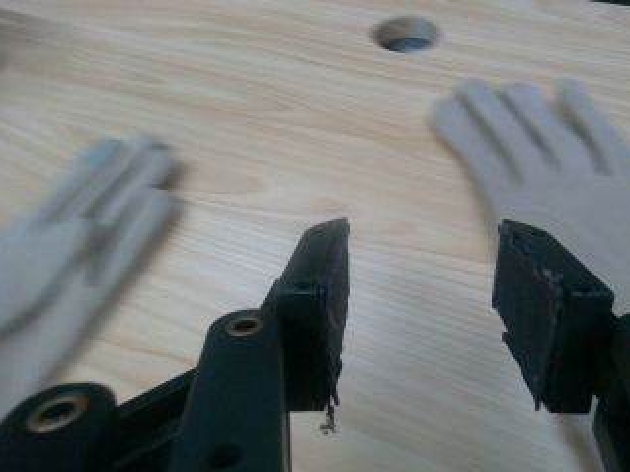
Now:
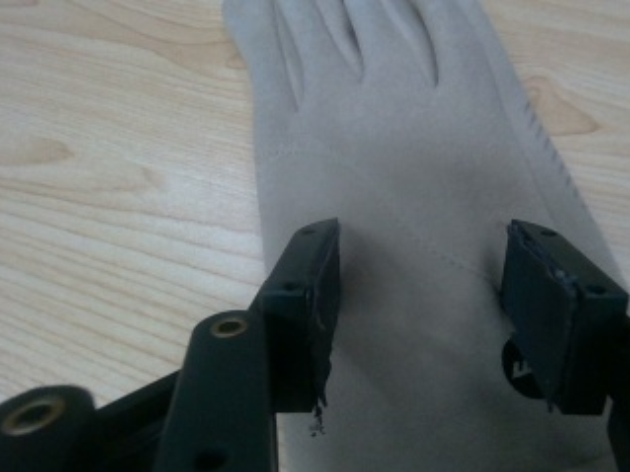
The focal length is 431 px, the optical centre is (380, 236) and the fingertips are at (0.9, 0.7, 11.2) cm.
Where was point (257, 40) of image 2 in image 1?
[468, 140]
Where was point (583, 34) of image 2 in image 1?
out of view
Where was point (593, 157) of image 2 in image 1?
out of view
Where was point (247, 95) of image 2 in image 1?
[459, 175]
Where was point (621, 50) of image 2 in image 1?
out of view
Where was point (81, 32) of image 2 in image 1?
[327, 128]
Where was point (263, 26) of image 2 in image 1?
[469, 131]
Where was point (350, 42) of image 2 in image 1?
[537, 146]
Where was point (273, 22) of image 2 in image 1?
[477, 130]
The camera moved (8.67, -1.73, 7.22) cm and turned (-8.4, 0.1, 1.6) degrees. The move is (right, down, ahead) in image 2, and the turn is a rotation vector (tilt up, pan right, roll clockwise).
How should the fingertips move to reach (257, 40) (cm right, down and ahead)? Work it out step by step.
Same point in image 1: (468, 140)
Lens distortion: small
Corrected for the turn = (468, 140) rotated by (8.4, -0.1, -1.6) degrees = (467, 68)
Parallax in x = 467 − 257 = 210 px
Pixels from centre = 467 − 380 = 87 px
Depth = (focal length × move right − pixels from centre × move ahead) / parallax = (431 × 8.67 − 87 × 7.22) / 210 = (3736.77 − 628.14) / 210 = 3108.63 / 210 = 14.8 cm
Right of the camera = (x − centre x) × depth / focal length = (257 − 380) × 14.8 / 431 = -4.2 cm
Down from the camera = (y − centre y) × depth / focal length = (40 − 236) × 14.8 / 431 = -6.7 cm
Offset = (right, down, depth) − fingertips = (-4.2, -6.7, 14.8) − (0.9, 0.7, 11.2) = (-5.1, -7.4, 3.6) cm
Between the fingers? no
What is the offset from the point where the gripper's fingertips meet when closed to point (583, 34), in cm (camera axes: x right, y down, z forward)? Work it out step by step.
Same point in image 1: out of view, so can't triangulate
Depth by eye ≈ 15.6 cm
Right of the camera = (x − centre x) × depth / focal length = (583 − 380) × 15.6 / 431 = 7.3 cm
Down from the camera = (y − centre y) × depth / focal length = (34 − 236) × 15.6 / 431 = -7.3 cm
Offset = (right, down, depth) − fingertips = (7.3, -7.3, 15.6) − (0.9, 0.7, 11.2) = (6.4, -8.0, 4.4) cm
Between the fingers? no
